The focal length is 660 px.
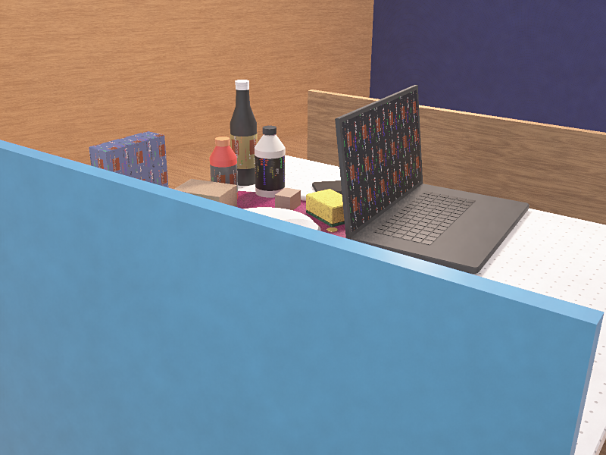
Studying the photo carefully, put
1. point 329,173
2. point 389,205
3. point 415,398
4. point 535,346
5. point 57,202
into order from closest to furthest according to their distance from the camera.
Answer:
point 535,346
point 415,398
point 57,202
point 389,205
point 329,173

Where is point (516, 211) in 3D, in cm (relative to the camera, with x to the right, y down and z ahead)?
(43.0, -3.3, 133.1)

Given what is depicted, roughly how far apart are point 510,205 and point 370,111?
14.47 inches

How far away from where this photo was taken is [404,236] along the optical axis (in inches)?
47.61

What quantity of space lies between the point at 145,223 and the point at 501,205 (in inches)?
35.12

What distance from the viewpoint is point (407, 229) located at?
1.239 meters

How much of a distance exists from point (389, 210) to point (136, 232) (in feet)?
2.412

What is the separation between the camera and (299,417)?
0.624 meters

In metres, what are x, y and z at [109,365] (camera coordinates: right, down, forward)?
(-0.233, 0.166, 0.798)

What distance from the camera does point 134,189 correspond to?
2.176ft

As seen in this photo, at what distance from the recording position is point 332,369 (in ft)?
1.899

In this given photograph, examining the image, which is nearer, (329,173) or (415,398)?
(415,398)

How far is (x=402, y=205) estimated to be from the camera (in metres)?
1.359

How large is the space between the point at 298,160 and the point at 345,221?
1.735ft

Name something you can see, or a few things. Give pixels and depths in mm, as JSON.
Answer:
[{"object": "bottle", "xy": [244, 134], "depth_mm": 1459}, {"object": "laptop", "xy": [401, 197], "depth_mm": 1390}, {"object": "sponge", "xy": [326, 207], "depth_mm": 1279}]

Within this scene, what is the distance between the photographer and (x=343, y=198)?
1.180 metres

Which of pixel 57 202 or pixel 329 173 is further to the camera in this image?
pixel 329 173

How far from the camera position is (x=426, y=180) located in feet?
5.405
